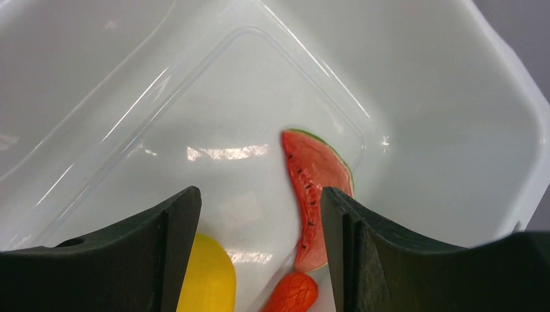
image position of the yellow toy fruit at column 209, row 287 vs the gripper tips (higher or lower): lower
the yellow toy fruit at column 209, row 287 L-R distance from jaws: left: 0.045 meters
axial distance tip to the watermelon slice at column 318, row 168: 0.089 meters
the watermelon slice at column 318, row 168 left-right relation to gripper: right
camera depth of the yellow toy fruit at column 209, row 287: 0.224 meters
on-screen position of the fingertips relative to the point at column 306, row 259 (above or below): above
